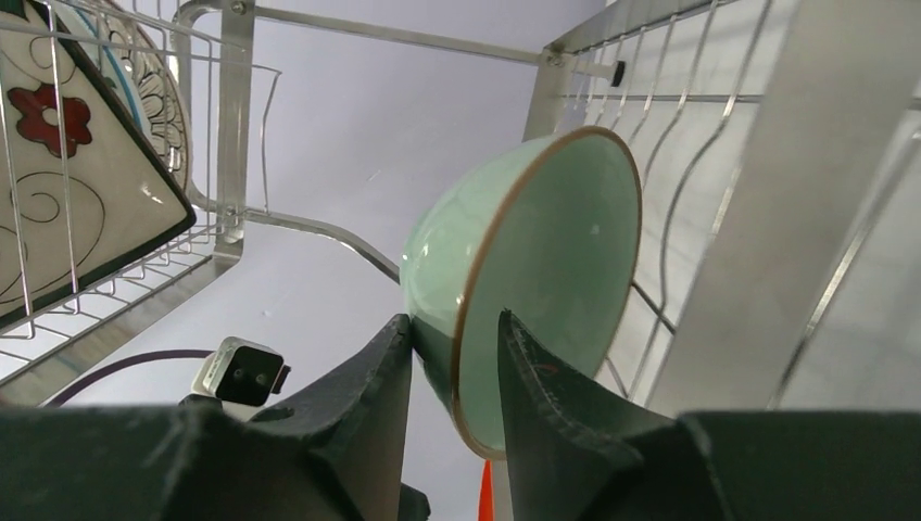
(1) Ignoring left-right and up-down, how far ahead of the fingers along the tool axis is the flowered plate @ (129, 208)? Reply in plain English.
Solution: That'd be 11.3 cm.
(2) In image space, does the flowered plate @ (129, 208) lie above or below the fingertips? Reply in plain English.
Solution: The flowered plate @ (129, 208) appears above the fingertips in the photo.
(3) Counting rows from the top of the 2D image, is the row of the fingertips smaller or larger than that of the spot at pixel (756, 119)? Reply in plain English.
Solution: The row number is larger for the fingertips.
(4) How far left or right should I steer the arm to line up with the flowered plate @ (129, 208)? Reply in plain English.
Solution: It's 18.9 cm to the left.
